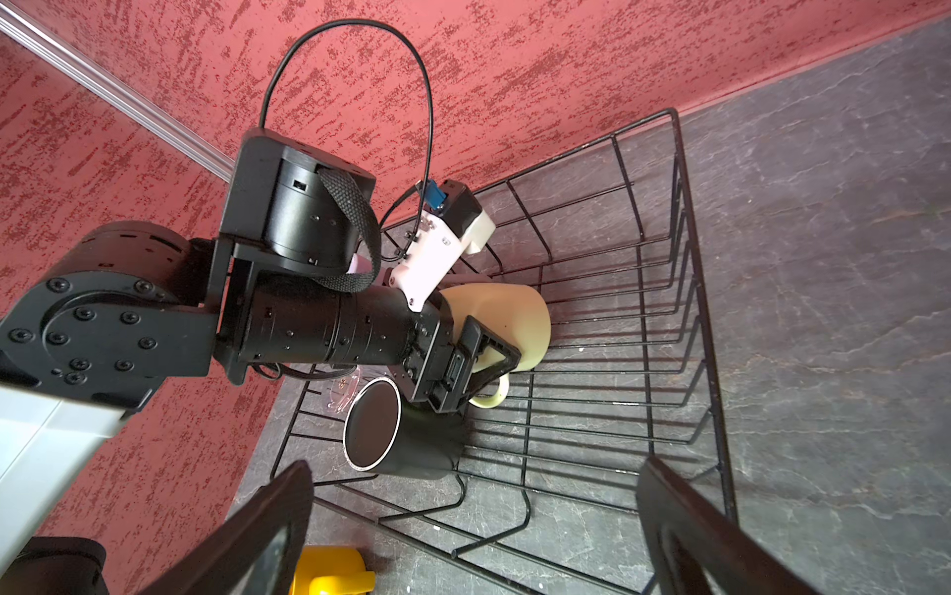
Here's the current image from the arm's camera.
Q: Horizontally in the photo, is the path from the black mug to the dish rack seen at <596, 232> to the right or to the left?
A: Right.
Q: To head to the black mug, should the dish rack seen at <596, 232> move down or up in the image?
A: Down.
